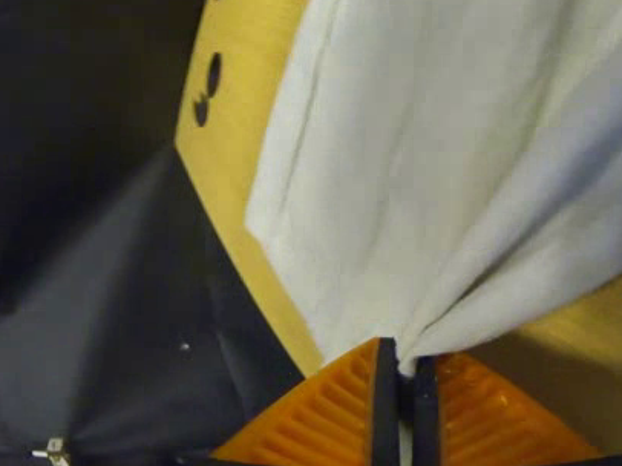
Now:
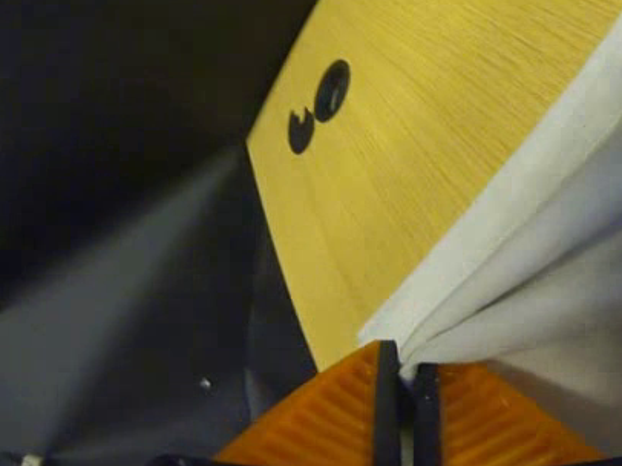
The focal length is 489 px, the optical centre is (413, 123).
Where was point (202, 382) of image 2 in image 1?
[183, 346]
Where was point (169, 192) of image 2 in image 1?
[124, 193]
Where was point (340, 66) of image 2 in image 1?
[217, 56]
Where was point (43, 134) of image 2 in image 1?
[21, 154]
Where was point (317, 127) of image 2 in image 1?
[210, 103]
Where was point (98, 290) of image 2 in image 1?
[85, 281]
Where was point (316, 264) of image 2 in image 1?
[224, 191]
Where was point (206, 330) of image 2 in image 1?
[176, 299]
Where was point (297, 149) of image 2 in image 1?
[201, 123]
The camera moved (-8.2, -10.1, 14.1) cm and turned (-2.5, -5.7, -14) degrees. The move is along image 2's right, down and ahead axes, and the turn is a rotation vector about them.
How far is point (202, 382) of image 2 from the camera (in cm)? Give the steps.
Match in image 1: (183, 346)
Lens distortion: too large to triangulate
Depth by eye ≈ 44.6 cm
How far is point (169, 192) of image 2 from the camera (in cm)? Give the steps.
Match in image 1: (124, 193)
Lens distortion: too large to triangulate
Depth by eye ≈ 51.9 cm
